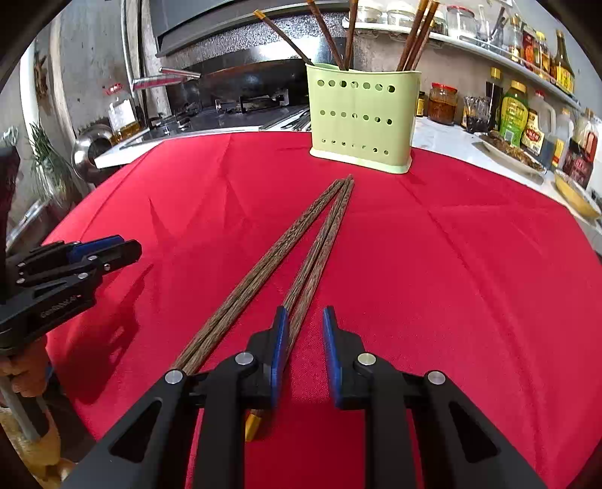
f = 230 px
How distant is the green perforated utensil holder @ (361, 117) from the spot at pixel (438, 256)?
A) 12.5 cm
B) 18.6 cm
B
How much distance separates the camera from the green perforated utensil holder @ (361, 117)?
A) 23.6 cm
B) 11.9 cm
A
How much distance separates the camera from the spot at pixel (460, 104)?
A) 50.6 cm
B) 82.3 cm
A
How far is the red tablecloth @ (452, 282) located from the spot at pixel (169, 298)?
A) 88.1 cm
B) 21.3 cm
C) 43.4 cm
B
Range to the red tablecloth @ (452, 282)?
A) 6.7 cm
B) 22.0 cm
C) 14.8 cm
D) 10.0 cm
C
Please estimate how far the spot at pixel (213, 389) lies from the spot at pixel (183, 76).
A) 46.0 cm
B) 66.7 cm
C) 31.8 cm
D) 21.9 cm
B
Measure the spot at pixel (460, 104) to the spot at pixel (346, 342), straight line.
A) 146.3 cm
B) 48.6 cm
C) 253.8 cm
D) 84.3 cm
D
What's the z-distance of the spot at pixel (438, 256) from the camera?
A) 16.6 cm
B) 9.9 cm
A
